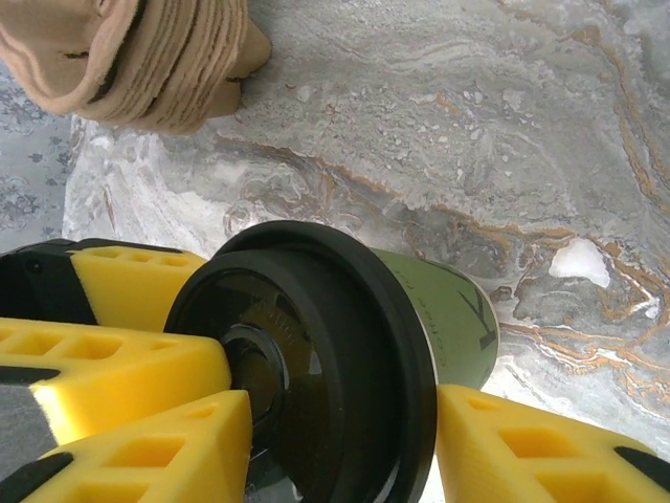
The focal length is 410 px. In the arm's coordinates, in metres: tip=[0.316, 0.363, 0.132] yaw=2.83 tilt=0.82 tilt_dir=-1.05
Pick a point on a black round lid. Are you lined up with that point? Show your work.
Black round lid: at (315, 324)
Spot straight below the gripper: (341, 406)
Error right in the image ≈ 0.002 m
Error up in the image ≈ 0.020 m
Image right, in the arm's axes = (cos(yaw), sin(yaw)) = (cos(2.83), sin(2.83)) = (-0.952, 0.307)
Image up, in the arm's axes = (-sin(yaw), cos(yaw)) = (-0.307, -0.952)
Move = error right * image right + error up * image up = 0.002 * (-0.952, 0.307) + 0.020 * (-0.307, -0.952) = (-0.008, -0.018) m
Goal = tip + move = (0.316, 0.363) + (-0.008, -0.018) = (0.308, 0.345) m
Distance to move = sqrt((-0.008)^2 + (-0.018)^2) = 0.01970 m
Lined up (within 0.02 m)? 0.01970 < 0.02, so yes
